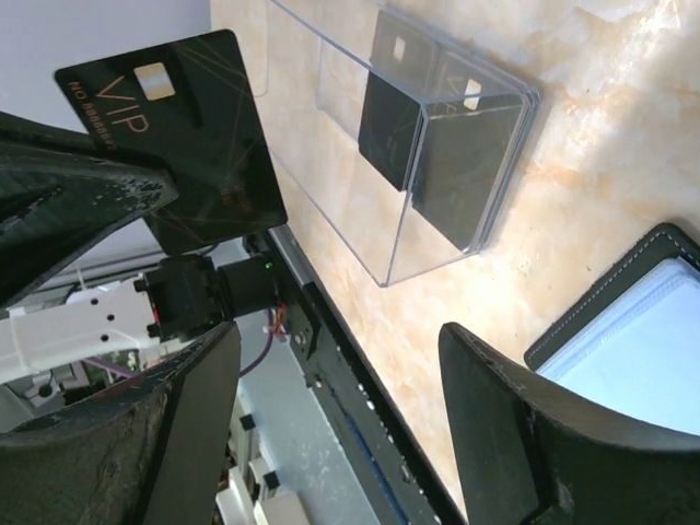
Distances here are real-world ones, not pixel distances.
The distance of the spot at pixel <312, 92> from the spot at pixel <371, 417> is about 29 centimeters.
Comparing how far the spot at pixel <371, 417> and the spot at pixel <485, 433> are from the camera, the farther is the spot at pixel <371, 417>.
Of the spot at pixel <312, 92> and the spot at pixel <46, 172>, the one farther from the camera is the spot at pixel <312, 92>.
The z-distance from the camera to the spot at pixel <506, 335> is 25 centimeters.
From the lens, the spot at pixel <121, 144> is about 16 centimeters away.
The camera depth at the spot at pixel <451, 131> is 24 centimeters.
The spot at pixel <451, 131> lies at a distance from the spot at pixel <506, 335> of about 11 centimeters.
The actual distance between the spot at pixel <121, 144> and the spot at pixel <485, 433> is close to 14 centimeters.
